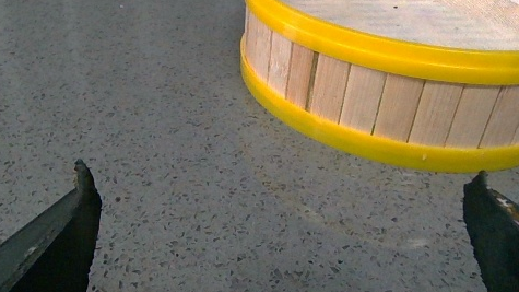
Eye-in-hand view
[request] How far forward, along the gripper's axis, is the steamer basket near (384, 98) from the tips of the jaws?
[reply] 0.110 m
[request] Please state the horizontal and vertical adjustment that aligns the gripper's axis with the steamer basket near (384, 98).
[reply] right 0.063 m and down 0.035 m
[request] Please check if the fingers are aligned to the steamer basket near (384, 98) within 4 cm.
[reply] no
